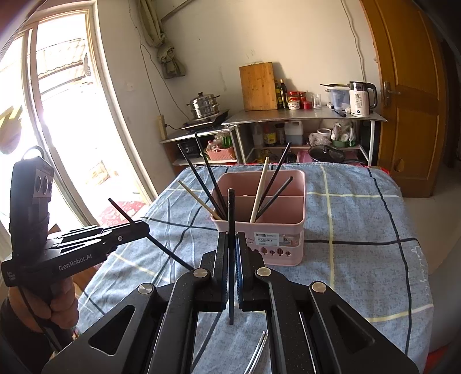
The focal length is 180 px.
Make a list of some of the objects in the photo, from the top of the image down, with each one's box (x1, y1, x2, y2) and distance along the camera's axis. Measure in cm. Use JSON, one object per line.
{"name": "wooden cutting board", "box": [239, 62, 277, 111], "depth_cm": 132.5}
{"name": "dark glass bottle", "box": [280, 79, 288, 109], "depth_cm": 127.4}
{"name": "white electric kettle", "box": [349, 81, 377, 117], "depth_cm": 79.7}
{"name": "clear plastic container", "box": [326, 86, 350, 110], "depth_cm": 99.5}
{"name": "stainless steel pot", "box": [187, 92, 220, 119], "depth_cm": 135.7}
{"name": "black pan", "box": [309, 145, 366, 165], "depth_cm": 119.3}
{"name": "pink storage basket", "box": [207, 147, 236, 161], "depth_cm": 142.4}
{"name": "pink plastic basket", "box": [211, 170, 305, 266], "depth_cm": 25.3}

